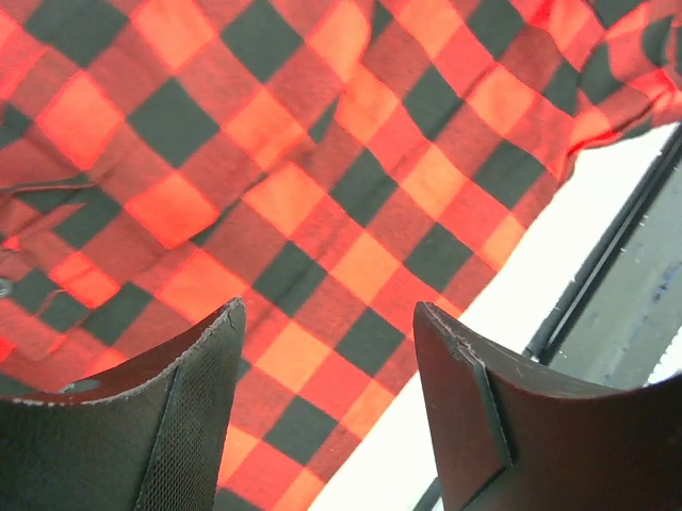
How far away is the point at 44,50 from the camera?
218 mm

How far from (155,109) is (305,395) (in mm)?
203

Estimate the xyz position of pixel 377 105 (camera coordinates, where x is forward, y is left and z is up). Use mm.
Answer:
(281, -24, 102)

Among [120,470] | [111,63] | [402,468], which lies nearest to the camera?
[120,470]

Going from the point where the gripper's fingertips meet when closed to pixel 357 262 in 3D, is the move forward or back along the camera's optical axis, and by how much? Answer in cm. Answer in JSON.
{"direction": "forward", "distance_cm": 14.0}

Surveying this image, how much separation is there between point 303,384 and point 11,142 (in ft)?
0.721

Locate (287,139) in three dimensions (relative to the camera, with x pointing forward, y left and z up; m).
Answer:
(0.258, 0.034, 0.073)

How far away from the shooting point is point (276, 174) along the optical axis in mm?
265

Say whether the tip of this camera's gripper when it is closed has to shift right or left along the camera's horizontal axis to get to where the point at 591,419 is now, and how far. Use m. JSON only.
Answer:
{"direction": "right", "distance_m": 0.033}

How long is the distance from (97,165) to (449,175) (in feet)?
0.739

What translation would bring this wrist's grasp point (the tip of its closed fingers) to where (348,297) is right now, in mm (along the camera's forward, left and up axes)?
(141, -8, -9)

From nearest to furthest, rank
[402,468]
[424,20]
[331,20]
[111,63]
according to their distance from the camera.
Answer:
[111,63], [331,20], [424,20], [402,468]

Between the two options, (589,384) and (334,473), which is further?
(334,473)

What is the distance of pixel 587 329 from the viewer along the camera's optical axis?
0.360 meters

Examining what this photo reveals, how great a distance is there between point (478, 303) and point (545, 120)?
0.480 ft

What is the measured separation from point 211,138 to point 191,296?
96 millimetres

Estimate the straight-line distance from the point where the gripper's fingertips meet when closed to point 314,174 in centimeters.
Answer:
14.4

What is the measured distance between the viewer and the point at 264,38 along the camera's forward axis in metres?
0.246

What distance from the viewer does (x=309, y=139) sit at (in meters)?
0.263

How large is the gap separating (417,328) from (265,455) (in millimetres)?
195

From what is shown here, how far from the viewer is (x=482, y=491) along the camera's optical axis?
84 millimetres

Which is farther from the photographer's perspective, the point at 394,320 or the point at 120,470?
the point at 394,320

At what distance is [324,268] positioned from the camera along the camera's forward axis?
28.2cm

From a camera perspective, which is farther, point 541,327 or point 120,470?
point 541,327

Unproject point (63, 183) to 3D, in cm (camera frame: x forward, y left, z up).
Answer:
(22.5, 15.1, 4.0)

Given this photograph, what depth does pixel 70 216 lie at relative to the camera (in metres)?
0.231

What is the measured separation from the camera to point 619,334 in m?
0.369
